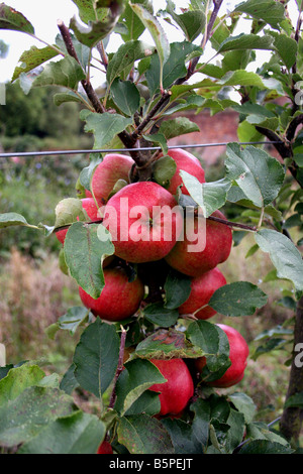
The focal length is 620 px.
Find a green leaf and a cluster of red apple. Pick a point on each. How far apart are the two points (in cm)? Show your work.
Green leaf: at (68, 436), depth ≈ 43.0 cm
Cluster of red apple: at (162, 252), depth ≈ 59.6 cm
Offset in the image plane ≈ 14.1 cm
Depth offset = 59.6 - 43.0 = 16.6 cm
Total distance = √(offset in the image plane² + depth offset²) = √(14.1² + 16.6²) = 21.8 cm
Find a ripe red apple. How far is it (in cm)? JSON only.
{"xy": [142, 222], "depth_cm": 59.1}
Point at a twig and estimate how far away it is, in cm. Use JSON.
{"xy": [84, 81], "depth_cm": 55.7}
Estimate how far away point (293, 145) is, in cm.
75.9
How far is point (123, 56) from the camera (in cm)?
56.7
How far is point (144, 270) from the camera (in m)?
0.683
